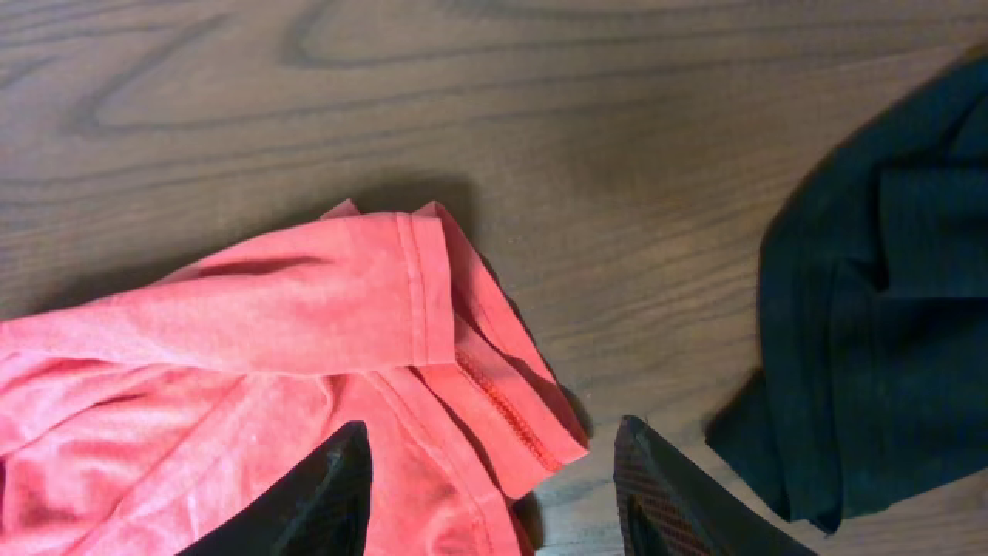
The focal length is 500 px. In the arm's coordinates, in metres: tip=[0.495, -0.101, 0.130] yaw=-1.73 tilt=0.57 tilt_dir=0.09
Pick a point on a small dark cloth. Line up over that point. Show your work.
Small dark cloth: at (852, 430)
Where the gripper would land: (536, 390)
Error right in the image ≈ 0.123 m
Error up in the image ≈ -0.012 m
Image right, in the arm's axes = (cos(yaw), sin(yaw)) = (cos(-1.73), sin(-1.73)) = (-0.159, -0.987)
Image up, in the arm's axes = (-sin(yaw), cos(yaw)) = (0.987, -0.159)
Move = error right × image right + error up × image up = 0.123 × (-0.159, -0.987) + (-0.012) × (0.987, -0.159) = (-0.031, -0.119) m
New position = tip + move = (0.495, -0.101) + (-0.031, -0.119) = (0.464, -0.220) m
Distance to move = √((-0.031)² + (-0.119)²) = 0.123 m
Lined up before moving (within 0.02 m)? 0.123 ≥ 0.02, so no
